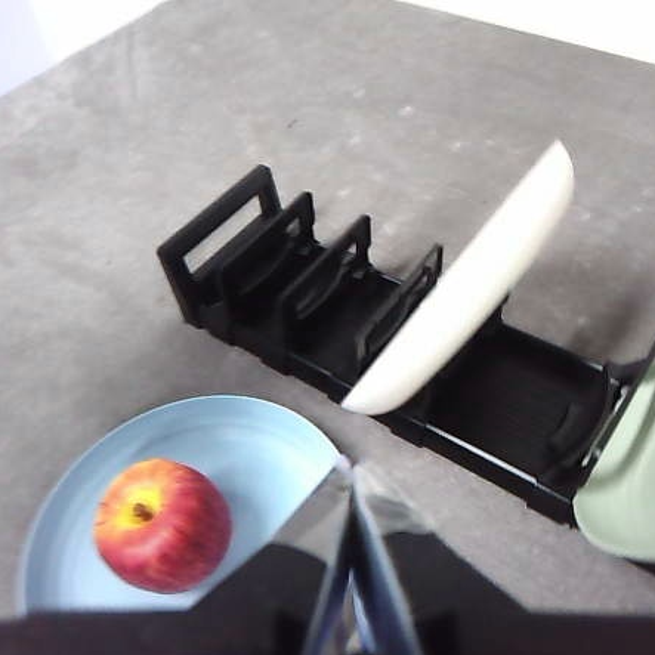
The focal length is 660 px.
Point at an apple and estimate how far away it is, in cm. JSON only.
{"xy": [161, 518], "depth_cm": 35.6}
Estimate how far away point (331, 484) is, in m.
0.119
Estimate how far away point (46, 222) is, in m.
0.628
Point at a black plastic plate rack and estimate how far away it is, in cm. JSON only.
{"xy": [521, 410], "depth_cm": 45.4}
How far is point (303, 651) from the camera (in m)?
0.075
